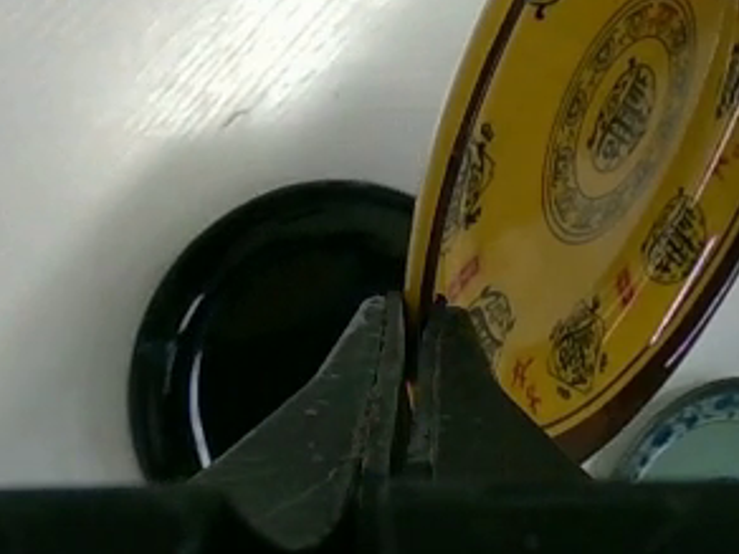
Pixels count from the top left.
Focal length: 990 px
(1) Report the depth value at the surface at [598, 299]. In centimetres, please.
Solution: 22.1 cm.
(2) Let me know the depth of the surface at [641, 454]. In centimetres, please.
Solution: 42.1 cm.
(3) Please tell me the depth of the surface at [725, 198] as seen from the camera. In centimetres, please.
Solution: 23.3 cm.
